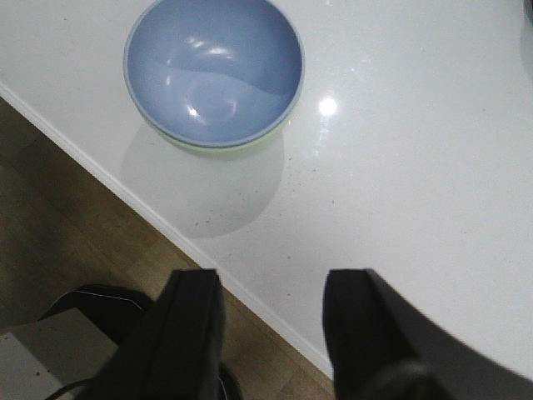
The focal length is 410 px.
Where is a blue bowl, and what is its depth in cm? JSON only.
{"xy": [213, 67], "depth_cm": 36.7}
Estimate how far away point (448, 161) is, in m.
0.366
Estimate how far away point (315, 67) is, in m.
0.400
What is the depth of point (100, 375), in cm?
7.4
